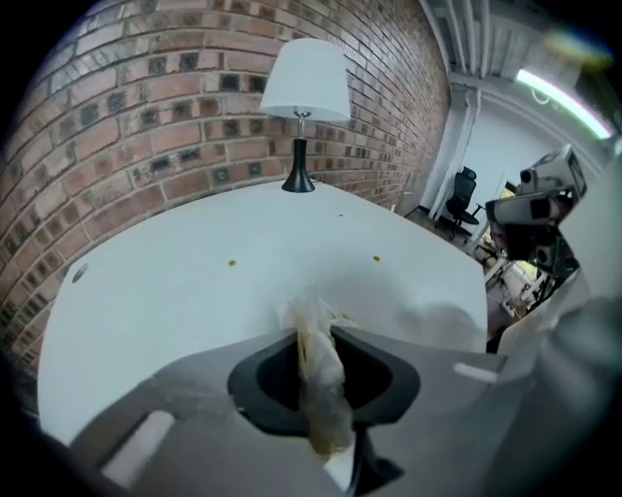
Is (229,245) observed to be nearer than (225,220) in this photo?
Yes

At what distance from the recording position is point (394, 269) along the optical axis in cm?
19.1

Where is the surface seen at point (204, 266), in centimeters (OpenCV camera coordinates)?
(-14.2, 1.7, 16.2)

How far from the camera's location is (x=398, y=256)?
0.700 ft

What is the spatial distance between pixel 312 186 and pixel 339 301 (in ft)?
1.153

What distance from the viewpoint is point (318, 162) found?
1.717ft

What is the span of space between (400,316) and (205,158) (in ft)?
1.628

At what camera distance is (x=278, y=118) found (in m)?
0.333

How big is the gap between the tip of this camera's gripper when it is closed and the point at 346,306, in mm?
42

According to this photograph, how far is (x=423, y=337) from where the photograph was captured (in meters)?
0.120

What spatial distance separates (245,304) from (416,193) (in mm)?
2661

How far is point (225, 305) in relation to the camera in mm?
130

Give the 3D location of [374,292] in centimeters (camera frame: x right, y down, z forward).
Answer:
(6.8, 4.5, 16.0)

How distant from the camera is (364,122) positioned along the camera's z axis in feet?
1.789

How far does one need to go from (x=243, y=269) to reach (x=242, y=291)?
0.108 feet

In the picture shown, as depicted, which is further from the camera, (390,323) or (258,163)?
(258,163)

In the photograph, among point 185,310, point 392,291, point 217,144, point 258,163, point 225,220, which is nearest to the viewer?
point 185,310

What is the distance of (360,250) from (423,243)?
6.03 inches

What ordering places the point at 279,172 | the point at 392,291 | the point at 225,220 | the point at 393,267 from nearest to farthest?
the point at 392,291, the point at 393,267, the point at 225,220, the point at 279,172

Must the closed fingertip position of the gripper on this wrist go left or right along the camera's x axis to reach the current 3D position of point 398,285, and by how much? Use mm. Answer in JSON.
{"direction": "right", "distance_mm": 98}

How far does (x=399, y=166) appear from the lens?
1048 mm

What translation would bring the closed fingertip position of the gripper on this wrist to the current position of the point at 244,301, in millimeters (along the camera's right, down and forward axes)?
(-80, -5, 27)

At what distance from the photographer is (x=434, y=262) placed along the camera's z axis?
212 millimetres

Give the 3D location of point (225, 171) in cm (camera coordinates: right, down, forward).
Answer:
(-24.3, -22.4, 33.2)

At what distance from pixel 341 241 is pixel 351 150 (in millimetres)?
610

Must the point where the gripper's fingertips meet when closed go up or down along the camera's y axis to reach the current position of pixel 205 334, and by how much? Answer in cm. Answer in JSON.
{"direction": "down", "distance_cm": 2.0}

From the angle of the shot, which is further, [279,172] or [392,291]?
[279,172]
